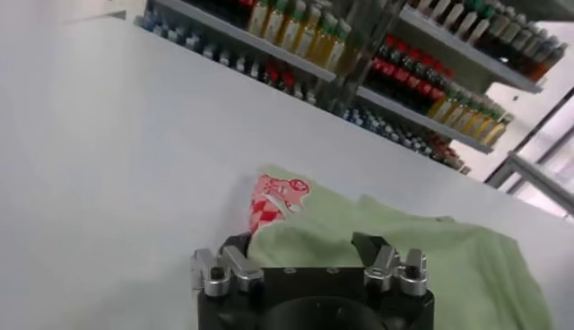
> Which is nearer to the camera, would you say: the point at (27, 180) or the point at (190, 89)?
the point at (27, 180)
> Ranking the point at (164, 18) and the point at (290, 169) by distance from the camera, which comes out farther?
the point at (164, 18)
> Checking: how far is the point at (92, 93) from my camera right now in centimeters?
28.5 cm
> Depth-wise, the point at (379, 209) or the point at (136, 167): which comes first?
the point at (136, 167)
> Any idea how far the point at (164, 18) is from the point at (136, 167) in centimeters?
140.9 cm
> Estimate how far the point at (379, 209) lies from the point at (290, 169) in the physical scene. I need it in centimeters.
11.3 cm
> If I drew a straight line from the point at (92, 93) to the point at (27, 180), how long would it be in centimeters?
13.2 cm
